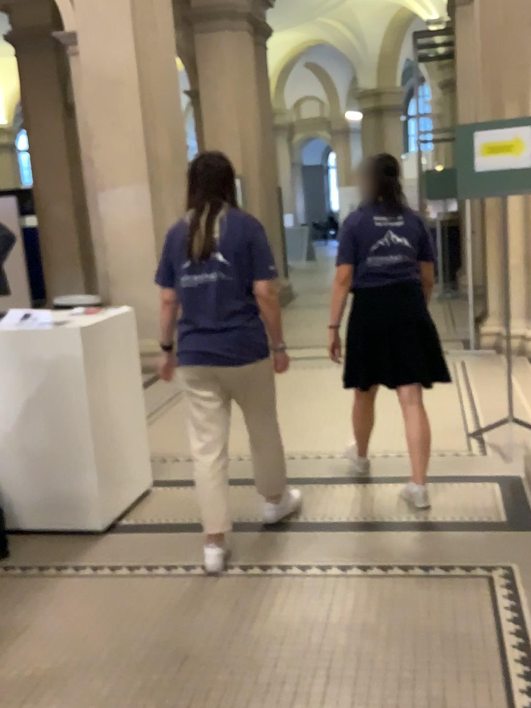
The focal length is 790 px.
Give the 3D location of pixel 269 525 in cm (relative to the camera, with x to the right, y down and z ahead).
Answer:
(2, 78, 361)

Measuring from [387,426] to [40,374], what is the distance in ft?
7.13

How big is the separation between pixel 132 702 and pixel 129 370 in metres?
1.79

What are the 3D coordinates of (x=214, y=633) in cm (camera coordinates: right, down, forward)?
(-18, 96, 277)

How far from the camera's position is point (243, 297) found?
10.6ft

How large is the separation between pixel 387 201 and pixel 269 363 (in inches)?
40.1

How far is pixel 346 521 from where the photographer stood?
363 cm

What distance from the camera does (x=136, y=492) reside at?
403 cm

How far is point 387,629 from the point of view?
2694 mm

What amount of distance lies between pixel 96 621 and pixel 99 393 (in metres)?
1.12

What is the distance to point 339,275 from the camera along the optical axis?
12.3ft

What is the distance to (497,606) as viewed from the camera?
9.05 ft

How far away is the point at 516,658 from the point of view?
244cm

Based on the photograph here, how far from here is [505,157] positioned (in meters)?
4.17

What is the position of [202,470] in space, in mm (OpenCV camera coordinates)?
(-257, 478, 3283)

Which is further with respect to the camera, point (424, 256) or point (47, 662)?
point (424, 256)

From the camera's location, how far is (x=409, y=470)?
412 centimetres

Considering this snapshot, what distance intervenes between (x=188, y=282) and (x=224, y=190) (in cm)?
41

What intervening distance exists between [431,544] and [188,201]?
1.76 m
